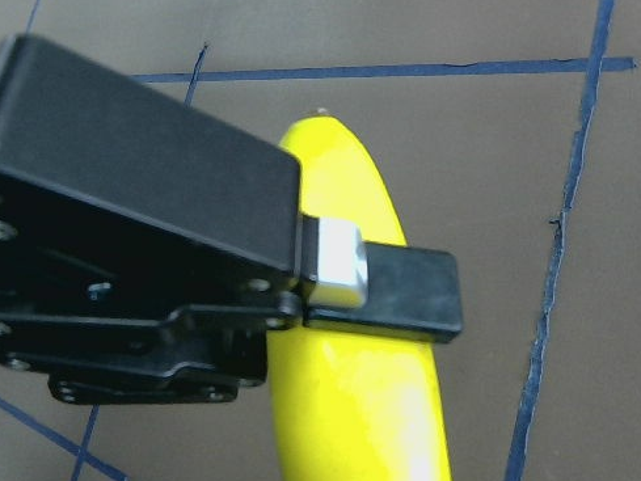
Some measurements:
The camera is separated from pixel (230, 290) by 13.0 centimetres.
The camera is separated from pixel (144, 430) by 55.6 centimetres.
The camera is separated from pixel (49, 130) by 10.7 centimetres.
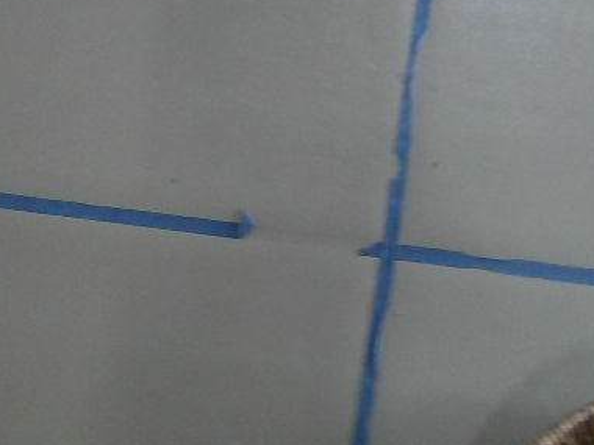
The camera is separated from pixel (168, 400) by 44.6 centimetres.
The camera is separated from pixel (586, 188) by 44.1 centimetres.
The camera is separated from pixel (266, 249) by 45.3 centimetres.
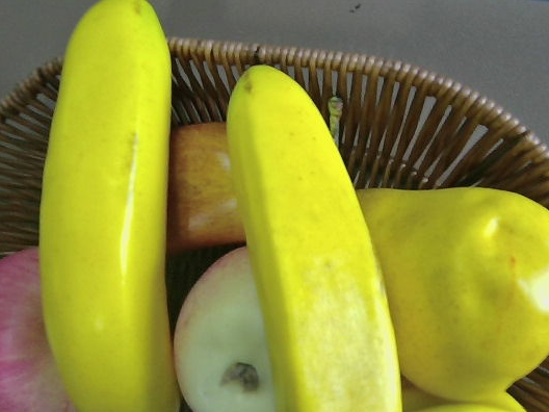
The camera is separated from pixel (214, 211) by 19.2 centimetres.
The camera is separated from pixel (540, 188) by 17.1 centimetres.
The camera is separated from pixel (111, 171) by 15.8 centimetres.
